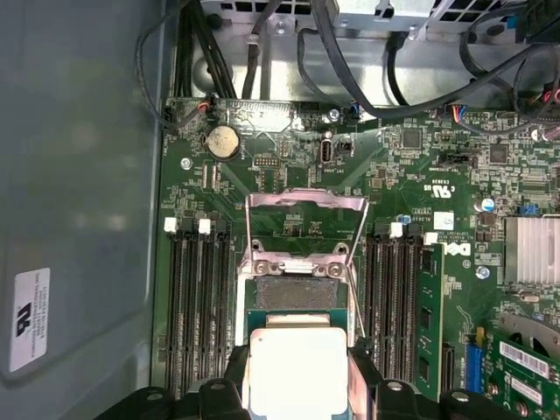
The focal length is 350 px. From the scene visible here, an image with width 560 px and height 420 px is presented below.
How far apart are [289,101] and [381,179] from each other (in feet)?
0.262

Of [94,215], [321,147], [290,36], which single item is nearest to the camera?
[94,215]

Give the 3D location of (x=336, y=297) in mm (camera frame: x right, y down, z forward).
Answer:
(36, 52, 218)

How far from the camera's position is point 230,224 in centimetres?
22.4

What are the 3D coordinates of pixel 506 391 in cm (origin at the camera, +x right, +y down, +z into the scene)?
(12.5, 9.7, 18.9)

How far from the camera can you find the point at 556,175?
22.8 cm

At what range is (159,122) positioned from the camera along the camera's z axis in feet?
0.674

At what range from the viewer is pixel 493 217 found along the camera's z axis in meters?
0.222

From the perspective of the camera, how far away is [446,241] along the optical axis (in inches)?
8.88

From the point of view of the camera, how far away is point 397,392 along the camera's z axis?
10.5cm

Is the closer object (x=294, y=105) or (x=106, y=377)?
(x=106, y=377)

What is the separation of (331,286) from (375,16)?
0.481ft

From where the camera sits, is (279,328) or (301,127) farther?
(301,127)

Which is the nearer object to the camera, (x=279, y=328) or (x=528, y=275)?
(x=279, y=328)

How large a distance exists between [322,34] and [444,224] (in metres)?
0.141

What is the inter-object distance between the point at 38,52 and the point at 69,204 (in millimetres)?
52

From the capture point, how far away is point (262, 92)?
9.55 inches

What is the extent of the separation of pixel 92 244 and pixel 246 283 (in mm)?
98

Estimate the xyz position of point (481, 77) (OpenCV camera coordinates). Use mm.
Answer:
(126, -85, 213)

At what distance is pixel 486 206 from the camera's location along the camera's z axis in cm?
21.8

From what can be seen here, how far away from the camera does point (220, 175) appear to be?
0.740 ft

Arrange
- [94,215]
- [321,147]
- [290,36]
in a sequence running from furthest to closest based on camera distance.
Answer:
[290,36]
[321,147]
[94,215]
